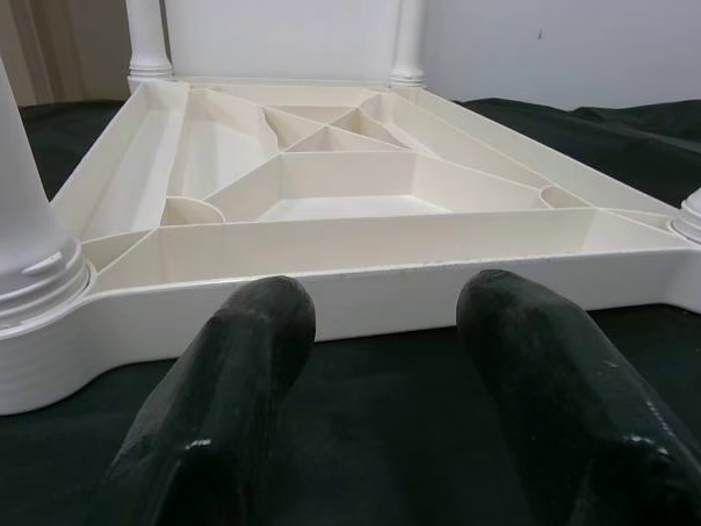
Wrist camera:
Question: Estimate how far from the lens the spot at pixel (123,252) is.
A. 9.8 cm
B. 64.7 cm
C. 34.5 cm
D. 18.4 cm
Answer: D

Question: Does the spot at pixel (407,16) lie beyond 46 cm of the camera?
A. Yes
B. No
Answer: A

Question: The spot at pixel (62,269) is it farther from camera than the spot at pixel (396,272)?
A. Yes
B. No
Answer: B

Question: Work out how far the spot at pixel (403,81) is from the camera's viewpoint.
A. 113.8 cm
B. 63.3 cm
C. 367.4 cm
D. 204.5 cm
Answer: B

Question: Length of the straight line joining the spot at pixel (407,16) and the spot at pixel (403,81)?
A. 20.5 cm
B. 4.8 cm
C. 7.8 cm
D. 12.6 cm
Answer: C

